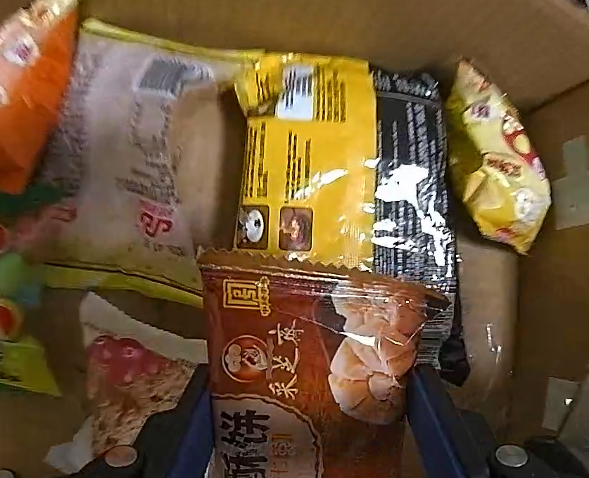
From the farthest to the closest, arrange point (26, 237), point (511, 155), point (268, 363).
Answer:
1. point (511, 155)
2. point (26, 237)
3. point (268, 363)

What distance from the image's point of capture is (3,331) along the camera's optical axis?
13.5 centimetres

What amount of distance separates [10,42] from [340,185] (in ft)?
0.474

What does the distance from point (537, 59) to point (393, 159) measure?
10.2cm

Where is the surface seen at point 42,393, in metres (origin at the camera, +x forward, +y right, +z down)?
(0.156, -0.110, 0.066)

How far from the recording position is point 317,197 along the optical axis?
0.554 feet

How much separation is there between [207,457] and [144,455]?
23 mm

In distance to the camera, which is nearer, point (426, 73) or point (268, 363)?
point (268, 363)

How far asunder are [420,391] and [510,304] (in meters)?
0.152

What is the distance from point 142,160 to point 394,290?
0.104m

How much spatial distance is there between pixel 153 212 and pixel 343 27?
0.381ft

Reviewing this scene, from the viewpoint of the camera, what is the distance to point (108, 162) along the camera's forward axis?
0.504ft

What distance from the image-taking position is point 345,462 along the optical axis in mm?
105

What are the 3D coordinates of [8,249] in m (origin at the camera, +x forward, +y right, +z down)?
(0.141, -0.110, 0.003)

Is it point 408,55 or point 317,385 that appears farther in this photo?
point 408,55

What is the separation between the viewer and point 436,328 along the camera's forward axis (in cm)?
17.7

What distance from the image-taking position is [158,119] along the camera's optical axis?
0.515 feet

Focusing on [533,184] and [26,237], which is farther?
[533,184]

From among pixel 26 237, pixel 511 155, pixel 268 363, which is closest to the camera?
pixel 268 363

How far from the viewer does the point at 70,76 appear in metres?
0.151

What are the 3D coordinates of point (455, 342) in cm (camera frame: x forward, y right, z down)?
(18.3, 7.2, 4.6)

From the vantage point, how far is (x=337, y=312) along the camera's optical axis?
0.342 feet

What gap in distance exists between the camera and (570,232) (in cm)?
20.2
